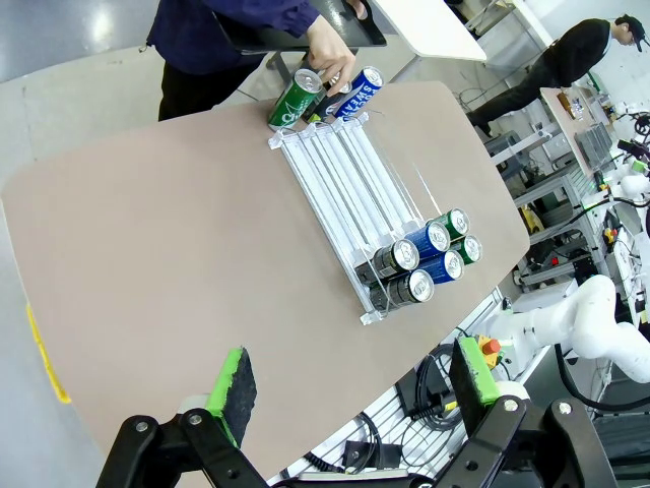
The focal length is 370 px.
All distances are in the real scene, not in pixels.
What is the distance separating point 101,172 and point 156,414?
37.5cm

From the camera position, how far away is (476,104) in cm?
294.1

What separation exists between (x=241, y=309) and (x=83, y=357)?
251 mm

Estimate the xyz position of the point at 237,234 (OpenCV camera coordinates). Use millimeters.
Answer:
(-153, -44, 579)

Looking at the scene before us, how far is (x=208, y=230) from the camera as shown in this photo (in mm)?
557

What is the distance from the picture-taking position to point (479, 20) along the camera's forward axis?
328.7cm

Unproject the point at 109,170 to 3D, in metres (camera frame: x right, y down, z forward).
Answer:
(-0.351, -0.144, 0.494)

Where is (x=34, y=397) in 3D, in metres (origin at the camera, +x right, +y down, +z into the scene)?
(-1.057, 0.480, 0.931)

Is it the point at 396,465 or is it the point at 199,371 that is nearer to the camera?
the point at 199,371

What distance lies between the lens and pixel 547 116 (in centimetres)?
316.8

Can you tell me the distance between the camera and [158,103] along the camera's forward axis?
4.904 feet

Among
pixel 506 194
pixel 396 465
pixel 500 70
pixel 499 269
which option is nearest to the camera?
pixel 396 465

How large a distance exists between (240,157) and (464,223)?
0.426 metres

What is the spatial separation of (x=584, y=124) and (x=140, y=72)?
9.145 feet

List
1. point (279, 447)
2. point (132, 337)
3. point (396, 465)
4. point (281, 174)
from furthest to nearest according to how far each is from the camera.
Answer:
point (396, 465), point (281, 174), point (279, 447), point (132, 337)

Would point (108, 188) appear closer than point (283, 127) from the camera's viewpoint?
Yes

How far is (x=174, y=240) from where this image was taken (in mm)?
525

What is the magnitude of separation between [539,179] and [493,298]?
2.454m

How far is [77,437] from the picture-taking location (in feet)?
3.214

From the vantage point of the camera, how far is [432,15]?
1253 mm

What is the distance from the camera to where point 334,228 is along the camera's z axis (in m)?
0.671

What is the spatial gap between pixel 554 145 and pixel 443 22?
8.987 ft

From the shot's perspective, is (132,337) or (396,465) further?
(396,465)
